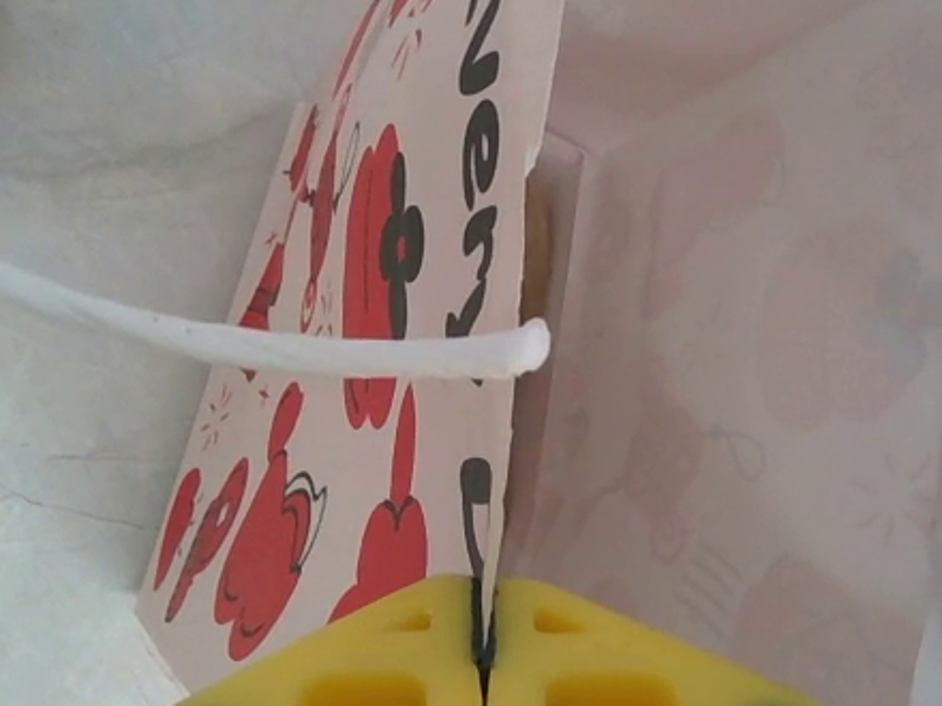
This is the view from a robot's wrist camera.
[INFO] gripper-frame up/down to the cardboard carrier at (x=778, y=93): 0.020 meters up
[INFO] left or right the cardboard carrier at (x=778, y=93): right
[INFO] the cardboard carrier at (x=778, y=93) distance along gripper axis: 0.187 meters
